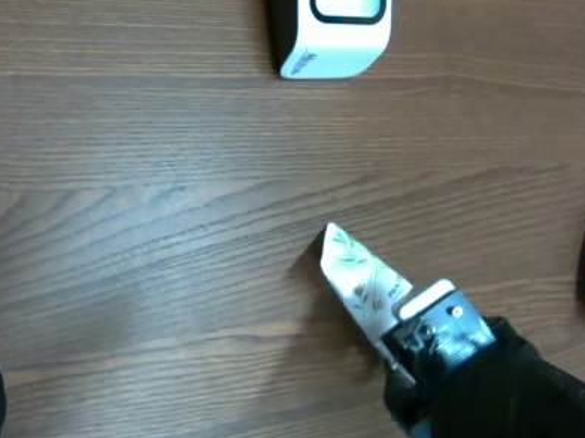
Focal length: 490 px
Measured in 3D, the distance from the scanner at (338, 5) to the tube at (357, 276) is 21 cm.
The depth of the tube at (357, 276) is 38 cm.
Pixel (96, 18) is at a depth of 37 cm.
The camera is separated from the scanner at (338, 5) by 38 cm.
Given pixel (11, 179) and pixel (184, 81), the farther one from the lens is pixel (184, 81).
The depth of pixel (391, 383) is 36 cm.
